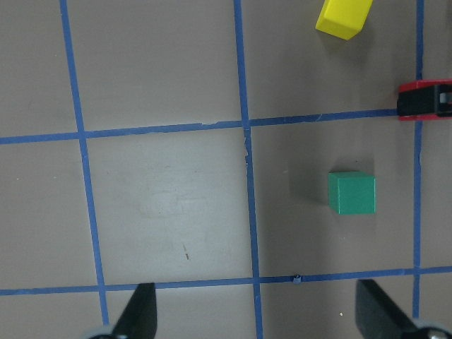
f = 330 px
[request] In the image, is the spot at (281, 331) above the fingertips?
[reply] No.
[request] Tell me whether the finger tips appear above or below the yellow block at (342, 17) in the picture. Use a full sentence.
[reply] In the picture, the finger tips are below the yellow block at (342, 17).
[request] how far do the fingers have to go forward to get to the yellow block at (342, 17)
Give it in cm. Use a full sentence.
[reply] Looking down the gripper's axis, the fingertips are behind the yellow block at (342, 17) by 25.8 centimeters.
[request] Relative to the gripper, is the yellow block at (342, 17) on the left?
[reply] No
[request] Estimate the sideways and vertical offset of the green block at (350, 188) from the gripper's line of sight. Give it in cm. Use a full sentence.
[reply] Getting the TCP in line with the green block at (350, 188) takes 14.8 centimeters right and 0.5 centimeters up.
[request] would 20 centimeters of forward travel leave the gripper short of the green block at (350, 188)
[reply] Yes
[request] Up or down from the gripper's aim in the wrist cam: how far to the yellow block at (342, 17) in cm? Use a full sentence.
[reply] Looking through the wrist camera, the vertical separation between the gripper's forward line and the yellow block at (342, 17) is 21.8 centimeters up.
